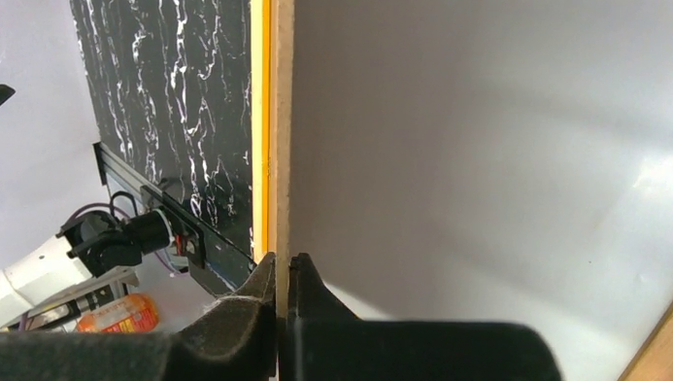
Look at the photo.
> Can you tell me which is farther away, the spot at (512, 202) or the spot at (659, 246)? Tell me briefly.
Looks like the spot at (512, 202).
> Depth reading at the spot at (546, 263)? Tell me briefly.
Approximately 25.1 cm.
> Distance of the spot at (116, 255) relative to the spot at (610, 332)? Tell me briefly.
56.9 cm
> Is the separation between the spot at (610, 332) and the camera under 30 cm?
yes
> Can you tell if the spot at (454, 59) is closer to the camera than the spot at (116, 255)?
yes
> From the spot at (28, 27), how far is the spot at (512, 202)? Answer in a sentence.
My estimate is 79.6 cm.
> i need the depth for the spot at (28, 27)
Answer in a sentence.
It's about 67.5 cm away.
